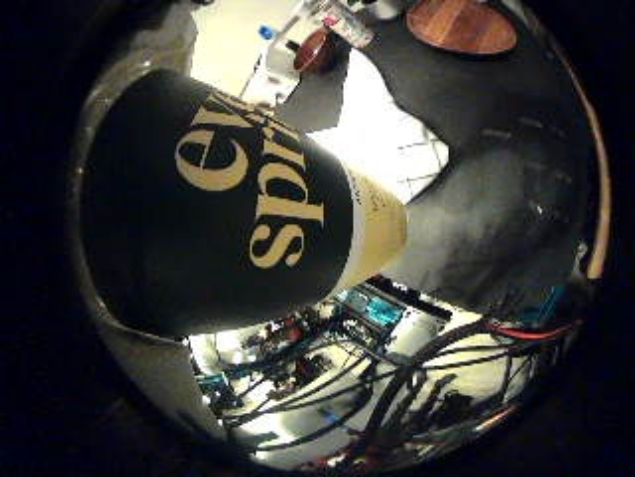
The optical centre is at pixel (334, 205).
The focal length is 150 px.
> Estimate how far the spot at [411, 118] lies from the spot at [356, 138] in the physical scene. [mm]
approx 139 millimetres
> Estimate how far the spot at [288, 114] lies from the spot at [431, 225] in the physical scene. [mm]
approx 704 millimetres
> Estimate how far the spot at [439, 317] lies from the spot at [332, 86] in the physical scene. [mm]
approx 768 millimetres
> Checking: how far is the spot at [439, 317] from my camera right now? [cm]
It's roughly 29.1 centimetres from the lens.
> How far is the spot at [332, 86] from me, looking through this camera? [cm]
Its depth is about 41.1 centimetres.
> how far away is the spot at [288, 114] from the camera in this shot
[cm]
Somewhere near 60.5 centimetres.
